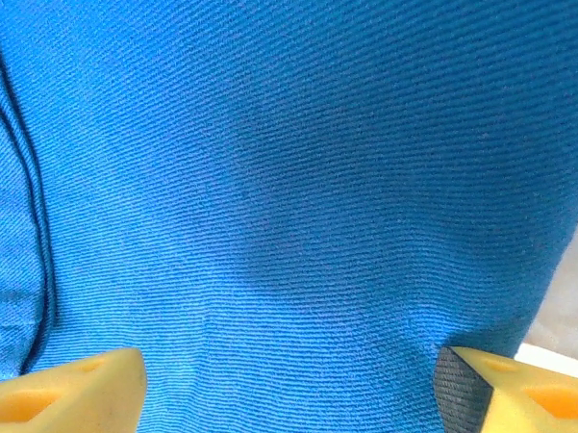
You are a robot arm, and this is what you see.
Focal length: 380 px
How far off is the cloth @ <290, 181> from whoever took this picture (centimeters)? Digits only.
10
How far away from the viewer does the surface at <293, 343> sit (centimeters)? Digits only.
11
i need the depth for the surface at <562, 379>
[centimeters] Digits only.
7
Depth ordering question: the surface at <503, 166> in front of the surface at <17, 89> relative to the camera?
Yes.
Depth to the surface at <463, 291>, please. [centimeters] Digits only.
9
With the surface at <540, 65> as zero, what's the depth of the surface at <434, 385> (centimeters)? Digits only.
2
